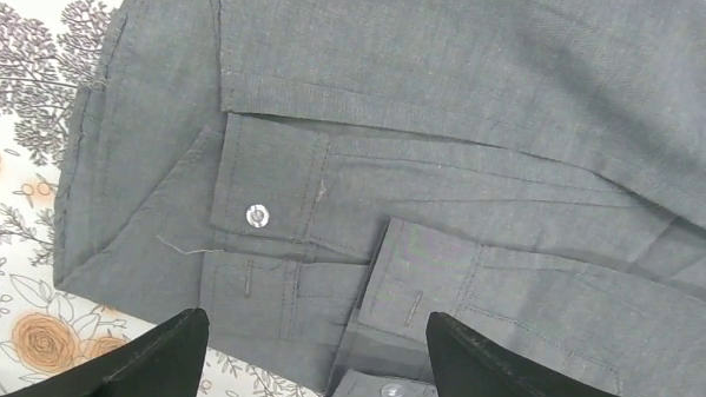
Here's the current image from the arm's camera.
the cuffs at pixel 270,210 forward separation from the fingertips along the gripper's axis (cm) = 8.7
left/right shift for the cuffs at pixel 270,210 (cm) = left by 2.4
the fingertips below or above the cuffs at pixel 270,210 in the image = below
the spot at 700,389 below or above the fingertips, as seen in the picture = below
